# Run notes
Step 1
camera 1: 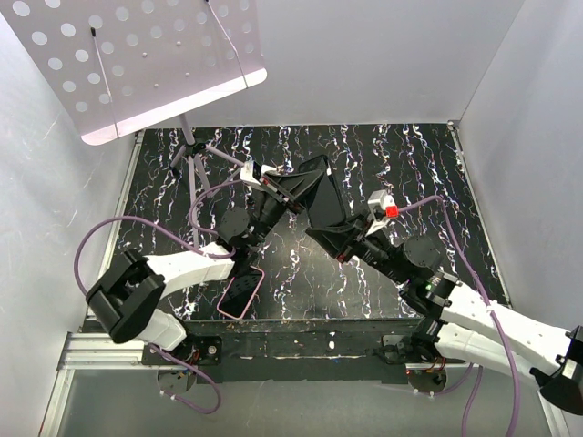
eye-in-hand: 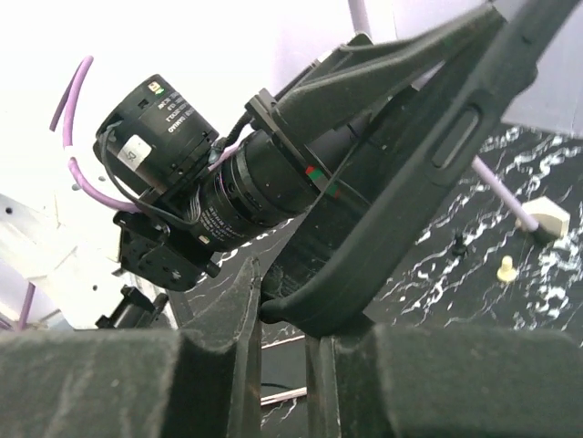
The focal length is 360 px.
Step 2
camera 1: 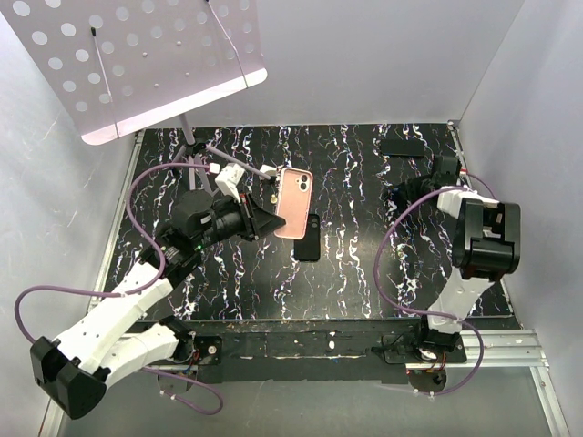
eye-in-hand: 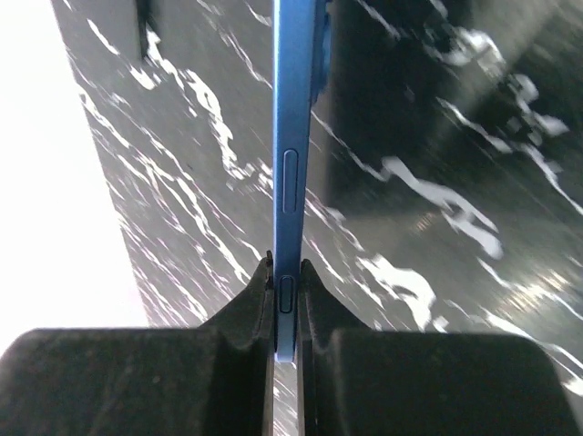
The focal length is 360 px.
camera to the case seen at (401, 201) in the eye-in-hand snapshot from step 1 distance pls The distance between the lens and the case seen at (401, 201) in the eye-in-hand snapshot from step 1 is 3.2 in.
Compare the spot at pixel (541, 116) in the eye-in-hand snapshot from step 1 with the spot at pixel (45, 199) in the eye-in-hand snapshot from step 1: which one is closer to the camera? From the camera's viewpoint, the closer of the spot at pixel (541, 116) in the eye-in-hand snapshot from step 1 and the spot at pixel (45, 199) in the eye-in-hand snapshot from step 1 is the spot at pixel (45, 199) in the eye-in-hand snapshot from step 1.
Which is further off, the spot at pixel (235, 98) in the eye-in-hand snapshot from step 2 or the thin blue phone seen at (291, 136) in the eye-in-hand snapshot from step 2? When the spot at pixel (235, 98) in the eye-in-hand snapshot from step 2 and the thin blue phone seen at (291, 136) in the eye-in-hand snapshot from step 2 are compared by camera distance, the farther is the spot at pixel (235, 98) in the eye-in-hand snapshot from step 2.
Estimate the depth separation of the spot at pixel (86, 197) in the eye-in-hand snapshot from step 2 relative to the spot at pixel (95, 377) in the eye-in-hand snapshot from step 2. The distance from the camera to the spot at pixel (86, 197) in the eye-in-hand snapshot from step 2 exceeds that to the spot at pixel (95, 377) in the eye-in-hand snapshot from step 2 by 17.9 in.
